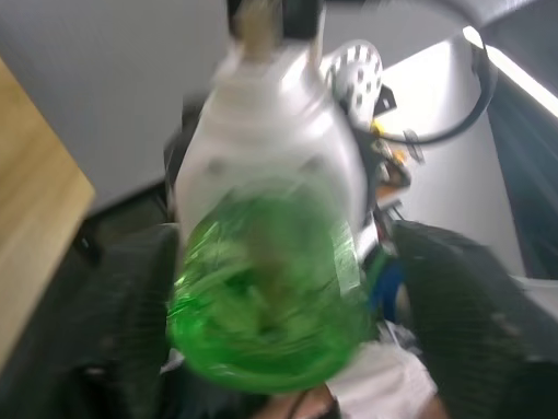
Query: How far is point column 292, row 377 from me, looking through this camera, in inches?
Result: It's 3.6 inches away.
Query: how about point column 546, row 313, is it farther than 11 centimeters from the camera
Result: No.
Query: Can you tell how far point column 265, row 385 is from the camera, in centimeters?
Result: Its depth is about 9.2 centimeters.
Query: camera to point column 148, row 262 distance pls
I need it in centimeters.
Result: Approximately 7.9 centimeters.
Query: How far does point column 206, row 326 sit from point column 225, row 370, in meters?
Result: My estimate is 0.010 meters.
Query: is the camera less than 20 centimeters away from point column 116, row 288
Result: Yes.
